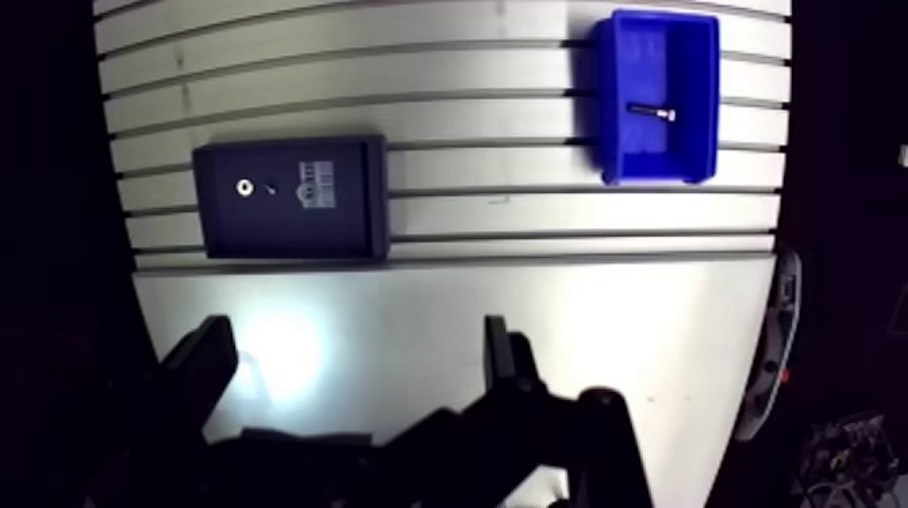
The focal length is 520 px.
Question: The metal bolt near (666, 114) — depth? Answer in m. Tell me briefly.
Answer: 0.473m from the camera.

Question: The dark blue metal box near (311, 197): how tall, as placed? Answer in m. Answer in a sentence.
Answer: It's 0.027m tall.

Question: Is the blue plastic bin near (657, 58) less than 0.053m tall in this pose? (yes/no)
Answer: No

